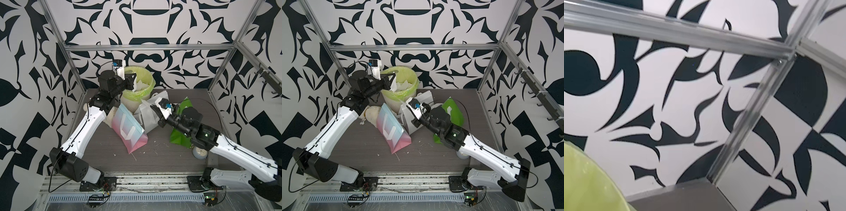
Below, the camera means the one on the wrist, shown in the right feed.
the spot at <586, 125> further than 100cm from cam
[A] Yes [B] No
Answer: [B]
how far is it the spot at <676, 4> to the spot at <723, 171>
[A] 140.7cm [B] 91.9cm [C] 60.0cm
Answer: [C]
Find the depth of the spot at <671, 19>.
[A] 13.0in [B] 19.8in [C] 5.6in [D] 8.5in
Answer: [B]
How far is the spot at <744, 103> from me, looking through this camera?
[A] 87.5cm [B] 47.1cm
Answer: [A]
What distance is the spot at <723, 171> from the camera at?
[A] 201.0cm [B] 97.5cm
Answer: [B]
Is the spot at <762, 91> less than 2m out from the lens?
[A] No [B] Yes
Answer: [B]
